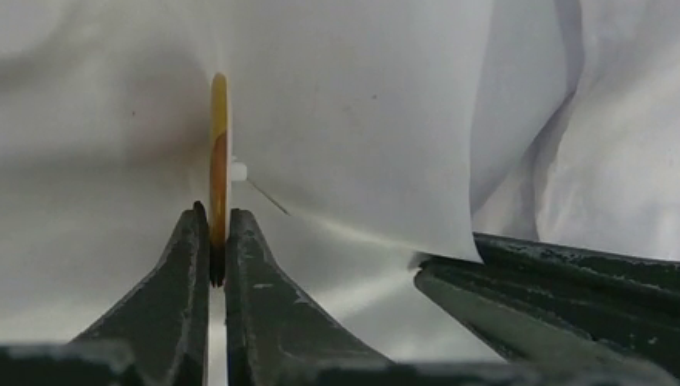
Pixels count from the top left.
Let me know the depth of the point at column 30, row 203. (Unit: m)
Approximately 0.136 metres
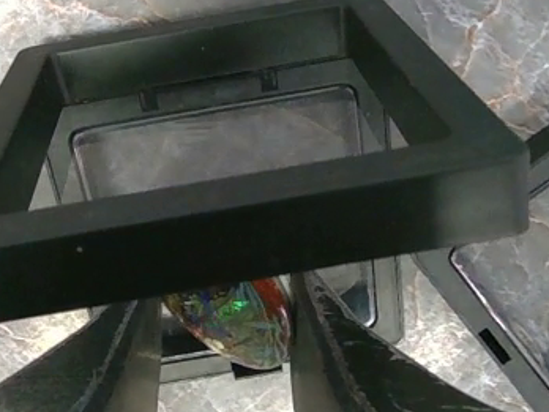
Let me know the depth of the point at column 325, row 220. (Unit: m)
Approximately 0.074 metres
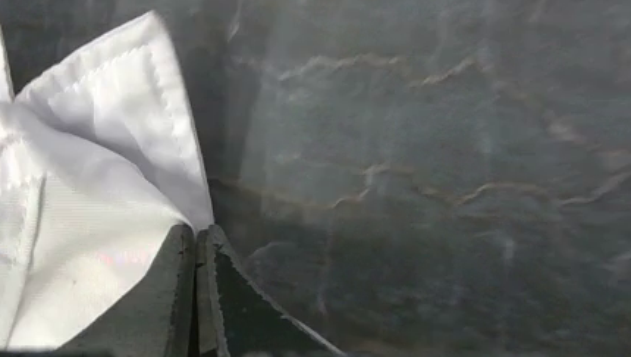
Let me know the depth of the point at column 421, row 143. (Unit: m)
Approximately 0.150 metres
